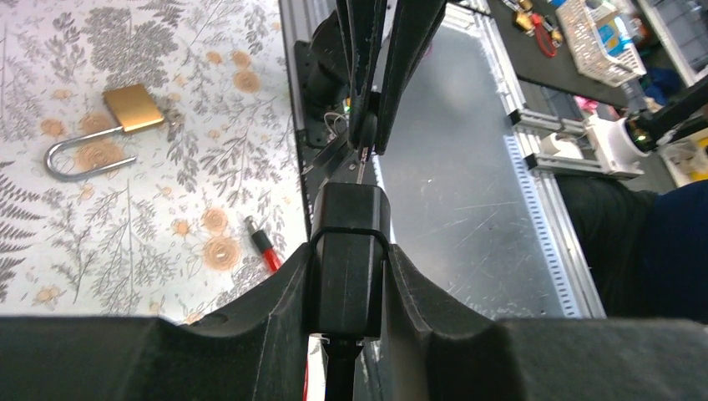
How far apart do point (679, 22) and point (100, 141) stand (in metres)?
4.010

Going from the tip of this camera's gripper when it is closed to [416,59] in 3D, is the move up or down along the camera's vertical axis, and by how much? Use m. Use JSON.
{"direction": "up", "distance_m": 0.074}

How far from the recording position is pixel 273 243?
1.487 feet

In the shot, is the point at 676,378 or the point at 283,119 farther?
the point at 283,119

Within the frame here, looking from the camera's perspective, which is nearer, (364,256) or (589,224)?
(364,256)

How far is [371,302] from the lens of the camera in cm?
10.7

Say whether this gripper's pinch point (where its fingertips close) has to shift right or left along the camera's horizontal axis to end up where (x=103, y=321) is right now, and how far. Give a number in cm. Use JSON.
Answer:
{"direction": "left", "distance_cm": 2.2}

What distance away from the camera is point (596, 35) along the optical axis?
1.074m

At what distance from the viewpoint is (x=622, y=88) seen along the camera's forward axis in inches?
48.33

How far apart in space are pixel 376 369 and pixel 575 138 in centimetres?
77.6

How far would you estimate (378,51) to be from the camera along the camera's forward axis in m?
0.131

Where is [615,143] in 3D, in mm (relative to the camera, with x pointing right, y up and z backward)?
(628, 148, -858)

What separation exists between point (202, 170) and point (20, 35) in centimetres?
24.9

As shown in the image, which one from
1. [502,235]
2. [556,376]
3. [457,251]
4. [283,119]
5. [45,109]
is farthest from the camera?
[502,235]

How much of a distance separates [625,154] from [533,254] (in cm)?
42.4

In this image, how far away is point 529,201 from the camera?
28.49 inches

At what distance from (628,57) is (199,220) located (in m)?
1.322

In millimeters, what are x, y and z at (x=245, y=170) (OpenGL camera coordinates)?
(-146, 45, -473)

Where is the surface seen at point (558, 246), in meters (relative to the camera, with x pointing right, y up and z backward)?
(0.403, -0.085, -0.710)

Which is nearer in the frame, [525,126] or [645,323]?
[645,323]

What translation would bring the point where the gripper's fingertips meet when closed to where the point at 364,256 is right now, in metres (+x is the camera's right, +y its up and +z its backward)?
(0.005, 0.002, 0.038)

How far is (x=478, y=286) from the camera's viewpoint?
1.895ft

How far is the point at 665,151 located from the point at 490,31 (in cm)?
351.4

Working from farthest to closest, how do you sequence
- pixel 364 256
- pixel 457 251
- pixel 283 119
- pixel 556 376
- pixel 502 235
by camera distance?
pixel 502 235
pixel 457 251
pixel 283 119
pixel 364 256
pixel 556 376

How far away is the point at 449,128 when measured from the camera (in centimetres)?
69.3

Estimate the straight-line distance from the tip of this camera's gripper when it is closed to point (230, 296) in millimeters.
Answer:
307

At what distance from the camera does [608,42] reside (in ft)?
3.668
